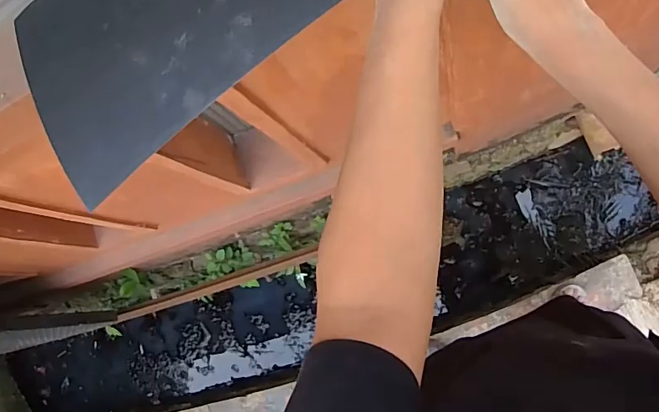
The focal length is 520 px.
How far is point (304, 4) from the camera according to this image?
1.181ft

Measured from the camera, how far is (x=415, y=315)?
337 mm

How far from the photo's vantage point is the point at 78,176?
0.405m

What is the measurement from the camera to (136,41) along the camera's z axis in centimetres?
38.5

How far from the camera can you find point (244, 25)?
0.368m

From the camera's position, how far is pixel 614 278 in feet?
4.360

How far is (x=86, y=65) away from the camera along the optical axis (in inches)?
15.61
